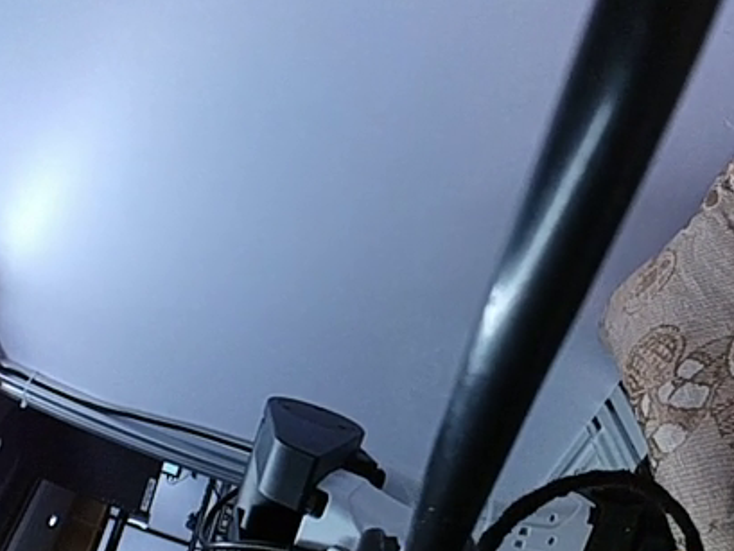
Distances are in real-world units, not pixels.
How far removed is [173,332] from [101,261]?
10.9 centimetres

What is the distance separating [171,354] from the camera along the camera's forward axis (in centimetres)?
65.4

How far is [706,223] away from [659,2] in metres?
0.516

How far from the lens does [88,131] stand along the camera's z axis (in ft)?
1.755

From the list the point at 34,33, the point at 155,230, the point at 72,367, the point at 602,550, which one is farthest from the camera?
the point at 72,367

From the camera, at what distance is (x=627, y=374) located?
496 millimetres

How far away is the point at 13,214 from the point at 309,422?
0.445 meters

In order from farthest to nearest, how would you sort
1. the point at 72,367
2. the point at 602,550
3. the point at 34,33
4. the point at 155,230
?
the point at 72,367 > the point at 155,230 > the point at 34,33 > the point at 602,550

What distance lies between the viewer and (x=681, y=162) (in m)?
0.551

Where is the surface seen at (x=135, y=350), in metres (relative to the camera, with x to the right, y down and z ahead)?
(-0.259, 0.086, 0.651)

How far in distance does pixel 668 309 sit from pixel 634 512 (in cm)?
17.1

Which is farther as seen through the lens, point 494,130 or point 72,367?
point 72,367

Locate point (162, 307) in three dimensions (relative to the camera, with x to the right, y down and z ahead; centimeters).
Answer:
(-21.7, 3.5, 62.6)

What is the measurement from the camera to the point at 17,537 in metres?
4.053

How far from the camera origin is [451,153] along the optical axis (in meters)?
0.552

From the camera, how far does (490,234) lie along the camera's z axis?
59.0 centimetres

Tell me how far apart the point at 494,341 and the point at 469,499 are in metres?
0.022

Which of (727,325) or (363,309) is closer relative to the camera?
(727,325)

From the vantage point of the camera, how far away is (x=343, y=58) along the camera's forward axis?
51.0 centimetres

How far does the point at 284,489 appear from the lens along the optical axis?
274 mm

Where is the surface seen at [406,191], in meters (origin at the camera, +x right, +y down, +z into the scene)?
(0.037, -0.079, 0.569)

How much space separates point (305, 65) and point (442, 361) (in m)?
0.341

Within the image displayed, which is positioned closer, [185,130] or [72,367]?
[185,130]
